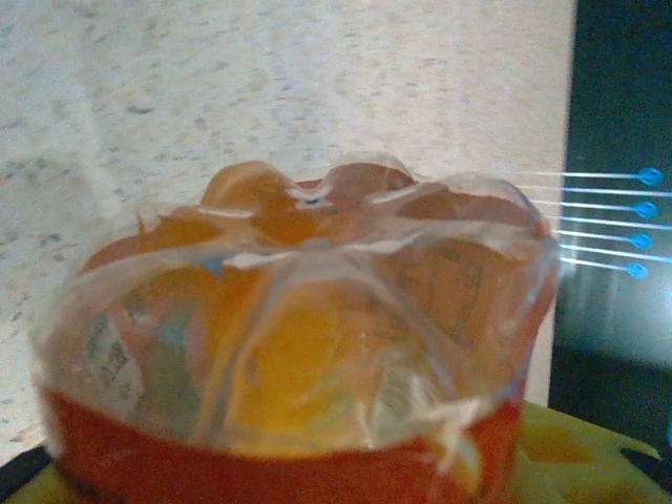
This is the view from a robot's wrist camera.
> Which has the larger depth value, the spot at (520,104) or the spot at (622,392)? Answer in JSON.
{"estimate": "spot at (622,392)"}
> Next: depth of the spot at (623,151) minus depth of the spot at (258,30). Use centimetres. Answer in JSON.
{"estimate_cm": 26.4}
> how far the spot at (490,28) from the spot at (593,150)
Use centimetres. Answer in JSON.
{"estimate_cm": 23.4}
